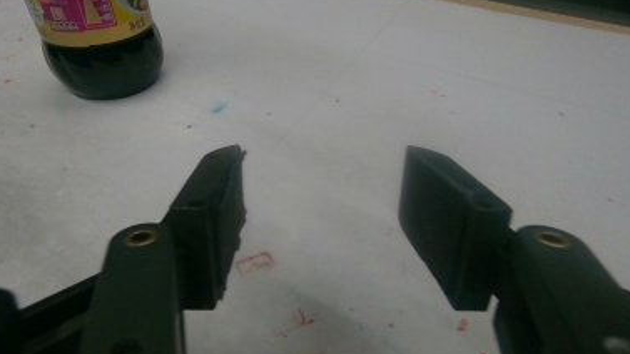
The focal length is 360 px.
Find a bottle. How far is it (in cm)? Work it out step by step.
Position in the image: (94, 27)
Edges: (41, 37), (149, 7)
Span in the image = sqrt((149 - 41)^2 + (37 - 7)^2) = 112 px
Physical span ≈ 5.7 cm
Depth = focal length * physical span / span in the image = 360 * 5.7 / 112 = 18.3 cm
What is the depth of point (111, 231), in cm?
14.7
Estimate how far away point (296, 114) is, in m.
0.21
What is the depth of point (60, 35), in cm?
18.5
